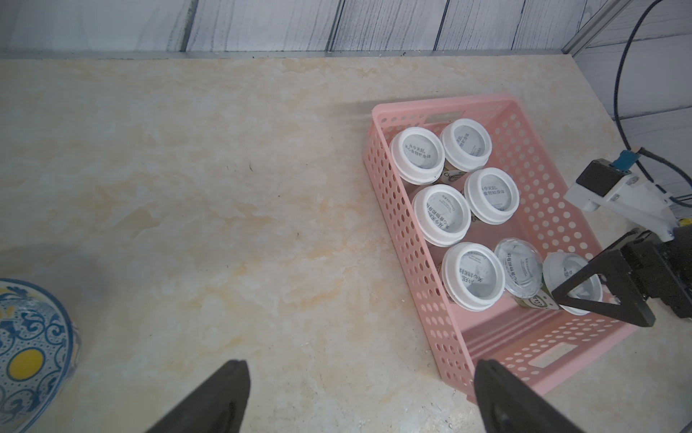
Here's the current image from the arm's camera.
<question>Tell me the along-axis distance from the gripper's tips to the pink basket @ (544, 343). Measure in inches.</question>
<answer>5.9 inches</answer>
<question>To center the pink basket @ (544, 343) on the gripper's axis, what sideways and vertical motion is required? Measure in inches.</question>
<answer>9.6 inches to the right, 6.9 inches down</answer>
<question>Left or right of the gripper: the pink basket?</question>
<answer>right</answer>
